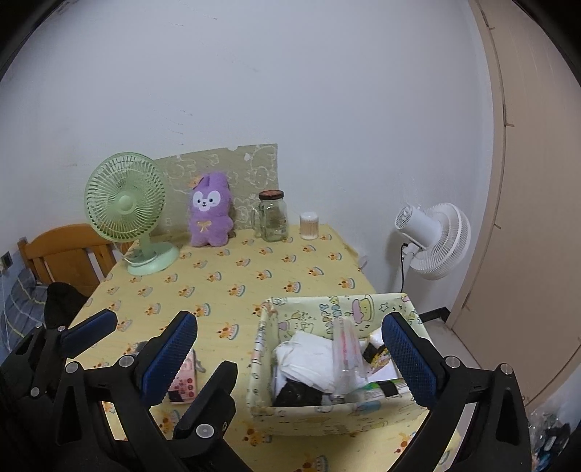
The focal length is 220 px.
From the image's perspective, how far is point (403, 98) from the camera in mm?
591

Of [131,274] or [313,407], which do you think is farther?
[131,274]

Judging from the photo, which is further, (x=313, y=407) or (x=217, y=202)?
(x=217, y=202)

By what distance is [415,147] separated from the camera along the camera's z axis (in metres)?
0.69

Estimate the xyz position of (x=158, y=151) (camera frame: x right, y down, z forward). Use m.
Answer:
(-0.427, -0.321, 0.590)

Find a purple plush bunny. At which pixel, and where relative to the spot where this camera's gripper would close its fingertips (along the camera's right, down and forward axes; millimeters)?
[211,214], offset (-224, -139, 484)

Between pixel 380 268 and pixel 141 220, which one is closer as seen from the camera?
pixel 141 220

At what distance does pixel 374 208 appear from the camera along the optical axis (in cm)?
78.4

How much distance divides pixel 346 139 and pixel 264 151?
27.5cm

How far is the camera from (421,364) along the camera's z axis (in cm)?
6.7

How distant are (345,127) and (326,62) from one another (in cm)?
24.1

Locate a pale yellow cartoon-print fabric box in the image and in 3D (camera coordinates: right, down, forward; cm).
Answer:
(298, 418), at (0.8, 14.1, 15.0)

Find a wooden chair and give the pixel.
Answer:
(69, 254)

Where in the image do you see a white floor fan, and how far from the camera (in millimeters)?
(432, 240), 644 millimeters

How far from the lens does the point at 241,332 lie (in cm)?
35.7

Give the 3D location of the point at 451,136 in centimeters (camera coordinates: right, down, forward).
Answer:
(68.6, -47.8, 66.5)

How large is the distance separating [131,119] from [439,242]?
3.648 ft

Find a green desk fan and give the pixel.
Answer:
[125, 211]

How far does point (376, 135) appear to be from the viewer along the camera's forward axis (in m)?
0.66

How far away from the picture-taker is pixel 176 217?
27.66 inches

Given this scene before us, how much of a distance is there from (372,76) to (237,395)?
0.91 meters

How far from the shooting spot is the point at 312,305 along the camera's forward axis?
281 millimetres

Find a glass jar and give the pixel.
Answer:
(273,218)
